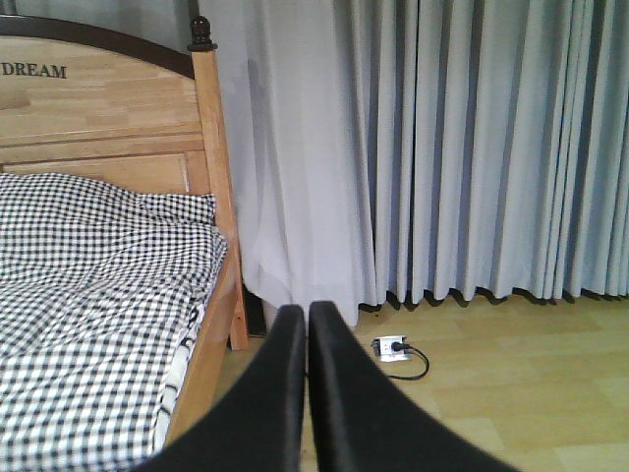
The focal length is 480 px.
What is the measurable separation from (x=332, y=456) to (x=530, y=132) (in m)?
1.862

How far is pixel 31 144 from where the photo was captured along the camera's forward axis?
4.926 ft

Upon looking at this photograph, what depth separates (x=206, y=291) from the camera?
1.175 meters

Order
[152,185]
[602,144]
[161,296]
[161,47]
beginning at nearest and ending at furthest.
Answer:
1. [161,296]
2. [161,47]
3. [152,185]
4. [602,144]

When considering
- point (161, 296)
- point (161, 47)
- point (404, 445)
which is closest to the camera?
point (404, 445)

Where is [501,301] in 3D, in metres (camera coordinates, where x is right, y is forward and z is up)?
(0.791, 1.972, -0.346)

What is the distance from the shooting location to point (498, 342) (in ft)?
5.622

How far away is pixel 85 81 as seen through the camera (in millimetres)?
1450

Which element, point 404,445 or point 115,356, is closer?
point 404,445

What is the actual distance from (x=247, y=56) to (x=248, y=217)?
529 millimetres

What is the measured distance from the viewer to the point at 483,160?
5.732 ft

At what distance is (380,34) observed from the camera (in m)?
1.594

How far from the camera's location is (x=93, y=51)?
142.4 centimetres

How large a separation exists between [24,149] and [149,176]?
15.03 inches

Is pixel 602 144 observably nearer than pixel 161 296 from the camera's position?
No

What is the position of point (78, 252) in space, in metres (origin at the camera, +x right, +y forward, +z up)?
(-0.599, 1.295, -0.097)

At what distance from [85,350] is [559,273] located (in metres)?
1.696

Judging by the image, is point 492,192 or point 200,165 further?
point 492,192

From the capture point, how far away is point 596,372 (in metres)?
1.542

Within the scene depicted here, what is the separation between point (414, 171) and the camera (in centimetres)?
175.4

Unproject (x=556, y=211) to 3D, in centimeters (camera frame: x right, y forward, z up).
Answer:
(91.7, 179.0, 1.3)

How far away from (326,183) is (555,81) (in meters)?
0.851

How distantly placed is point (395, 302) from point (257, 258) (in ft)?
2.154
